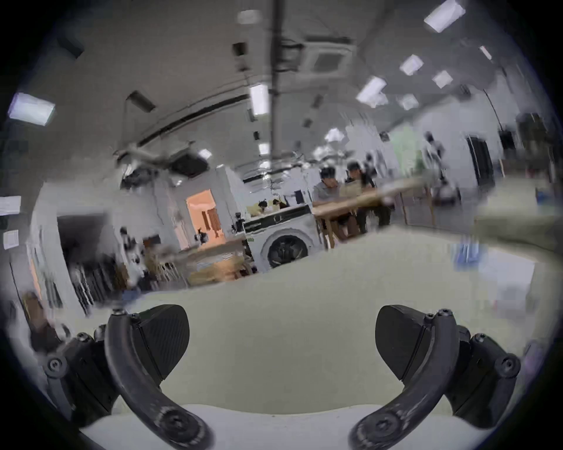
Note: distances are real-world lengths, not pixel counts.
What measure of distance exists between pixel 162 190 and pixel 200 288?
5.896 meters

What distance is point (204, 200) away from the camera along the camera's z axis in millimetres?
5930

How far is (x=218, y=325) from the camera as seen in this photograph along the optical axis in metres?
0.445

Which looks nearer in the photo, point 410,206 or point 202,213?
point 410,206

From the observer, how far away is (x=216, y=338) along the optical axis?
0.379 meters

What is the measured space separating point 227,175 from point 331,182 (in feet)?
16.319

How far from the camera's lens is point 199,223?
594.2cm

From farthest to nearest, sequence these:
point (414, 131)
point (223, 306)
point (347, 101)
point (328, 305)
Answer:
1. point (347, 101)
2. point (414, 131)
3. point (223, 306)
4. point (328, 305)

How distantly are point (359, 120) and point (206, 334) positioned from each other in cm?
755.9

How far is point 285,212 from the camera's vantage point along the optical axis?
4.373 feet

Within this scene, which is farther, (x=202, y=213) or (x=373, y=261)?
(x=202, y=213)

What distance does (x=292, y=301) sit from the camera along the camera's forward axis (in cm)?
50.4

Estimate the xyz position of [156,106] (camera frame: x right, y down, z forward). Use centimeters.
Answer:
(-298.1, -283.0, 252.0)

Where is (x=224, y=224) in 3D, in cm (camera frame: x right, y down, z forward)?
(-215.6, -2.1, 603.3)

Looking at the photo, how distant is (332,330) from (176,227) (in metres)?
6.402

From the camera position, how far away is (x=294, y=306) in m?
0.472

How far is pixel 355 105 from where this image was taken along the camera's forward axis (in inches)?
197.51

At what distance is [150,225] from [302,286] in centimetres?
625.8

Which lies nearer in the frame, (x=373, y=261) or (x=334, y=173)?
(x=373, y=261)

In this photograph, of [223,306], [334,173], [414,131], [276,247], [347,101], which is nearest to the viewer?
[223,306]

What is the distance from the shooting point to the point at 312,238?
137.2 cm

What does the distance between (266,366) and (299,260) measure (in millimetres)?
659

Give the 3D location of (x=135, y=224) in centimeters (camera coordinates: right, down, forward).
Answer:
(-467.9, -1.8, 399.1)
